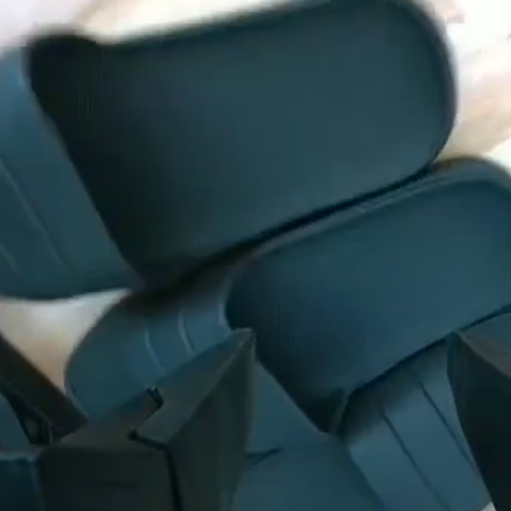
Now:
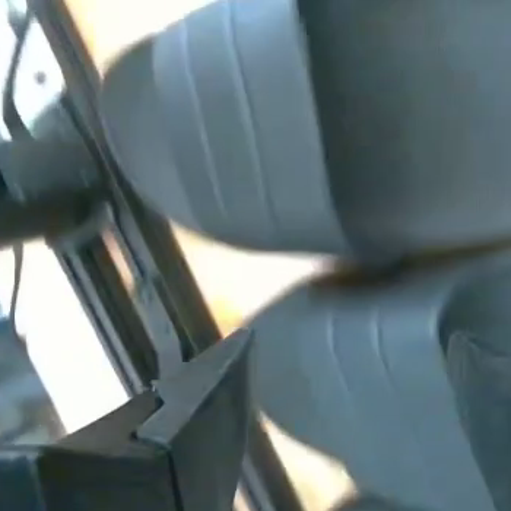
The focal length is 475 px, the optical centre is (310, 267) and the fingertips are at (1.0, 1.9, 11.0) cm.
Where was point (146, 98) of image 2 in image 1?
out of view
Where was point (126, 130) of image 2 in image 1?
out of view
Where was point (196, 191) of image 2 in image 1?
out of view
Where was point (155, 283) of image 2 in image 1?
out of view
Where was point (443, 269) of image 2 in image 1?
[220, 270]
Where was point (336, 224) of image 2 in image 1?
[124, 261]
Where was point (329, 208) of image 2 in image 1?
[114, 252]
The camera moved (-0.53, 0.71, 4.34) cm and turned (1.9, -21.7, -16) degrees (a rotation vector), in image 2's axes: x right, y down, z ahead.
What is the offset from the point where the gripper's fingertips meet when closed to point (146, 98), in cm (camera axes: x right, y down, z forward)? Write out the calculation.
In image 1: out of view, so can't triangulate
Depth: about 18.9 cm
Right of the camera = (x - centre x) * depth / focal length = (146 - 310) * 18.9 / 475 = -6.5 cm
Down from the camera = (y - centre y) * depth / focal length = (98 - 267) * 18.9 / 475 = -6.7 cm
Offset = (right, down, depth) - fingertips = (-6.5, -6.7, 18.9) - (1.0, 1.9, 11.0) = (-7.5, -8.6, 7.9) cm
Between the fingers? no
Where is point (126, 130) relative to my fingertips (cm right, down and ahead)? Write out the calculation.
In image 1: out of view, so can't triangulate
Depth: about 20.3 cm
Right of the camera = (x - centre x) * depth / focal length = (126 - 310) * 20.3 / 475 = -7.9 cm
Down from the camera = (y - centre y) * depth / focal length = (130 - 267) * 20.3 / 475 = -5.9 cm
Offset = (right, down, depth) - fingertips = (-7.9, -5.9, 20.3) - (1.0, 1.9, 11.0) = (-8.9, -7.8, 9.3) cm
Between the fingers? no
